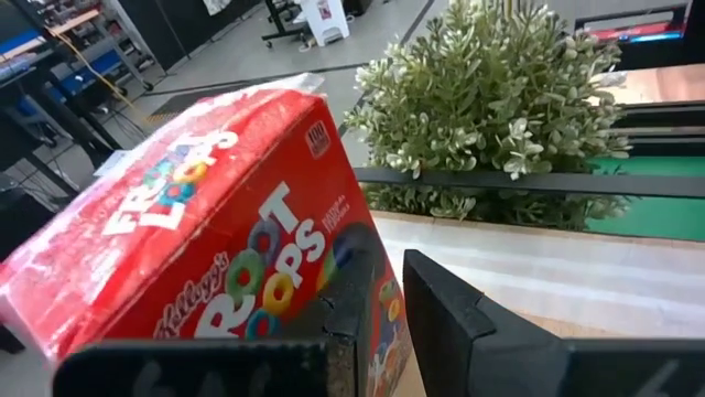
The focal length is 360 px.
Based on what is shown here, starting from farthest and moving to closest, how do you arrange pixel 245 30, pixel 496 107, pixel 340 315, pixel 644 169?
1. pixel 245 30
2. pixel 644 169
3. pixel 496 107
4. pixel 340 315

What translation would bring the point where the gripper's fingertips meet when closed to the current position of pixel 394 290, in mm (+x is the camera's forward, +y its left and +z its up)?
(21, -4, -13)

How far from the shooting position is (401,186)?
0.198 m

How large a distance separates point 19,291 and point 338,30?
3.447 m

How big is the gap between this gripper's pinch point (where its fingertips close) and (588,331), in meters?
0.090

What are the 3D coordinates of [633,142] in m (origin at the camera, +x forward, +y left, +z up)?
(0.364, -0.287, 0.061)

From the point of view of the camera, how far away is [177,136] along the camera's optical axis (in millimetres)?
83

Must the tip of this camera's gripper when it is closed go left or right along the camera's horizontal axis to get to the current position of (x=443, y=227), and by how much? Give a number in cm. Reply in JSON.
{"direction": "right", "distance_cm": 3.7}

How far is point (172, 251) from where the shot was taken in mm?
59

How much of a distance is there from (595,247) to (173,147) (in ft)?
0.560

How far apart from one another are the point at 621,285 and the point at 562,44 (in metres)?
0.117

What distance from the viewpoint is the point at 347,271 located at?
88 millimetres

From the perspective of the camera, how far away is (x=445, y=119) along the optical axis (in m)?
0.184

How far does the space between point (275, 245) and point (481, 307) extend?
0.143ft

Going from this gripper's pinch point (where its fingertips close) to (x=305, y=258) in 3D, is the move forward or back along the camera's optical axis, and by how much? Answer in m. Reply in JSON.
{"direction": "back", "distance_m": 0.024}

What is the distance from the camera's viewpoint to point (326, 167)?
0.088m

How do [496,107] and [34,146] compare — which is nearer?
[496,107]

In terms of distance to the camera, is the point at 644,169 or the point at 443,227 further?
the point at 644,169

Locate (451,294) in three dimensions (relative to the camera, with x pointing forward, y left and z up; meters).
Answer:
(0.074, -0.020, -0.019)

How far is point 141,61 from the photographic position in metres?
3.704

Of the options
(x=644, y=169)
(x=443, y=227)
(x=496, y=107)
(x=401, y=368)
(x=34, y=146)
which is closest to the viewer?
(x=401, y=368)

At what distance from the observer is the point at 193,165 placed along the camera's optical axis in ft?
0.241

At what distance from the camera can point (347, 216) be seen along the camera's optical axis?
0.099 m

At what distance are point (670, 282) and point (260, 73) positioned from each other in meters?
3.547

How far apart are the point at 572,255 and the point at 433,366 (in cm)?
11.7

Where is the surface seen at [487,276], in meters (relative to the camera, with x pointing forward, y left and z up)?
(0.166, -0.061, -0.035)
